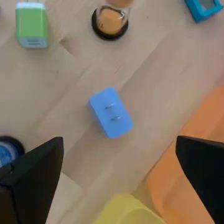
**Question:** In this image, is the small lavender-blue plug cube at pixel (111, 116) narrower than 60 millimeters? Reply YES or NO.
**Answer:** YES

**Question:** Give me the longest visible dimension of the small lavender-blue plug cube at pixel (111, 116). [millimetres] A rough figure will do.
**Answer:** 47 millimeters

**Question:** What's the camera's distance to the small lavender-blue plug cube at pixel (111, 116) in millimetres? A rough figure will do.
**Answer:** 197 millimeters

